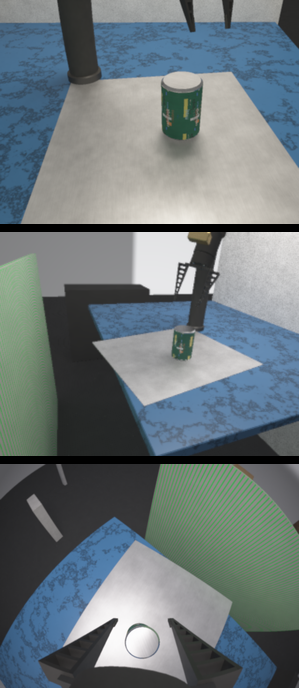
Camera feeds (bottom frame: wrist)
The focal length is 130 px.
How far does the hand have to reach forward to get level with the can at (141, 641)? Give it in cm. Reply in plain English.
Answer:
Along the gripper's pointing direction, the can at (141, 641) lies ahead of the fingertips by 7.3 cm.
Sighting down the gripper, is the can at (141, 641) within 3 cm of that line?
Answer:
no
